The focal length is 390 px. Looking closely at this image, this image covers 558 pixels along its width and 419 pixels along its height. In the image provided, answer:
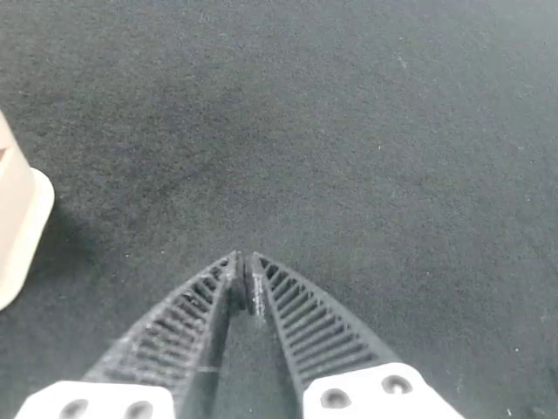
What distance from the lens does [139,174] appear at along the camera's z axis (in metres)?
0.205

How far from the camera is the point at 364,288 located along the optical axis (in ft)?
0.656

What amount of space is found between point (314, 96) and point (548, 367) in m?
0.199

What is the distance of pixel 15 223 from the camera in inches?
6.38

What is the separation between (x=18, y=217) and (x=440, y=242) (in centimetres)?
20.8

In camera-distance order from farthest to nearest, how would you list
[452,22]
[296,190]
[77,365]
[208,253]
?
[452,22] > [296,190] > [208,253] > [77,365]

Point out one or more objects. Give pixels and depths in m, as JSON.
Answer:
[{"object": "basket", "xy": [17, 218], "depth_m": 0.162}]

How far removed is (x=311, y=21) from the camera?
0.957ft

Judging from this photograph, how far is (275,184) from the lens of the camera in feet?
0.718

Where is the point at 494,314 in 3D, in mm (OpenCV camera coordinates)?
(115, 58, 208)

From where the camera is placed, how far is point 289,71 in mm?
263

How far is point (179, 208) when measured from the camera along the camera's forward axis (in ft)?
0.658

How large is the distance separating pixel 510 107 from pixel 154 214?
26.1 cm

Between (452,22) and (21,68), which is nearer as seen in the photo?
(21,68)

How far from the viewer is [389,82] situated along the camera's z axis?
277mm

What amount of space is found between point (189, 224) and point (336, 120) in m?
0.116

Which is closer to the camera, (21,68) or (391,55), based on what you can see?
(21,68)

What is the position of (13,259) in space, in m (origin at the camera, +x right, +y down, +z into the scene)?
(-0.107, 0.023, 0.162)
